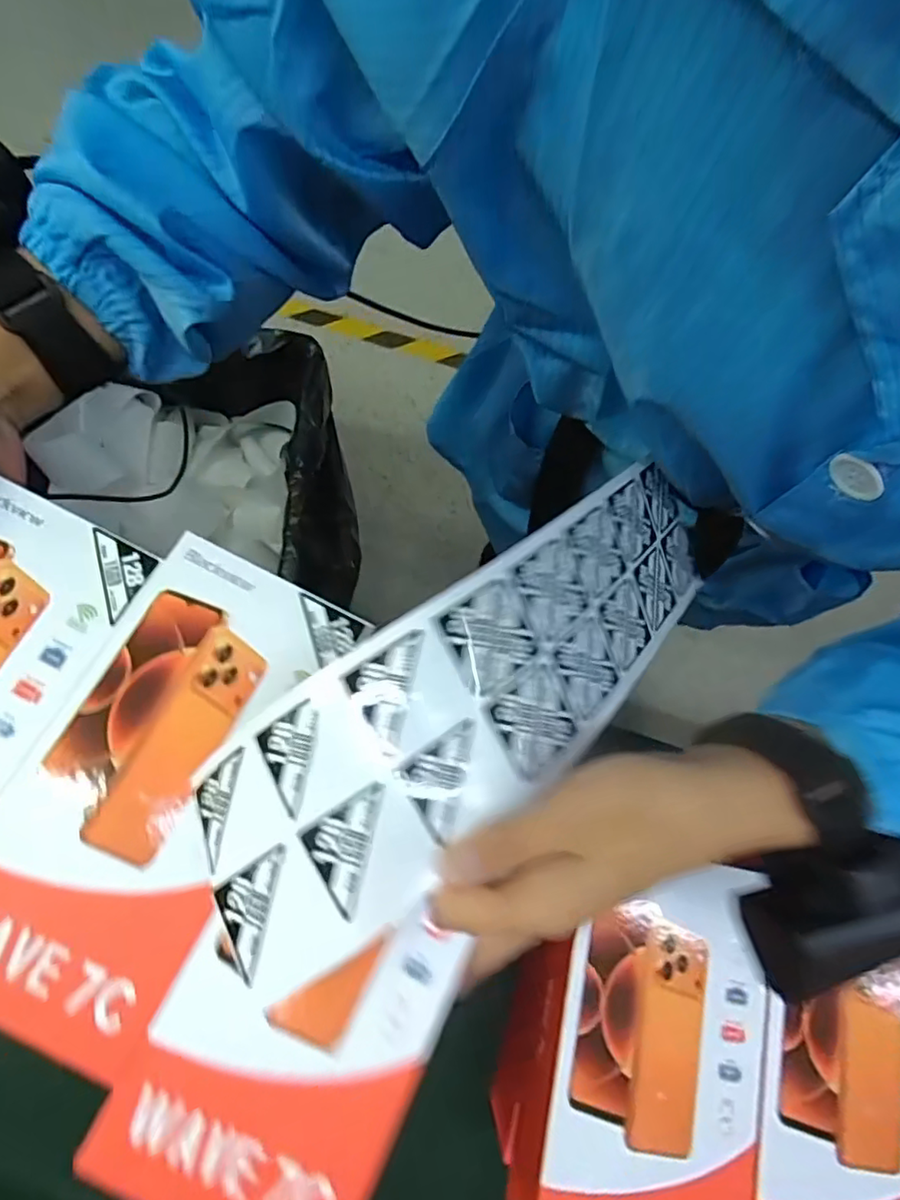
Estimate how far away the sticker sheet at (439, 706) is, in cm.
23.9
